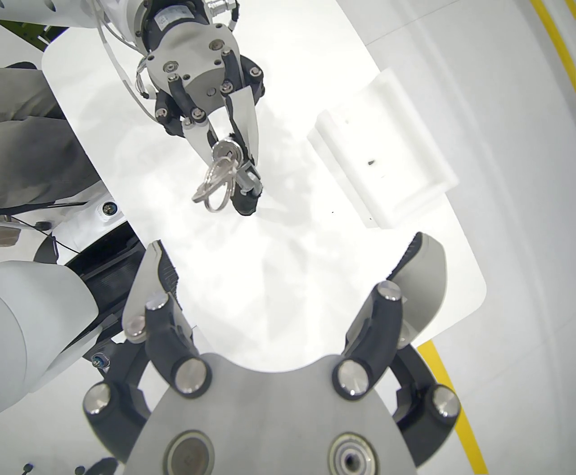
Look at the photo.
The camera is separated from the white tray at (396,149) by 418mm.
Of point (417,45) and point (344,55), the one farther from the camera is point (417,45).
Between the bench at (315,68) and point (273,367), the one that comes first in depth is the bench at (315,68).
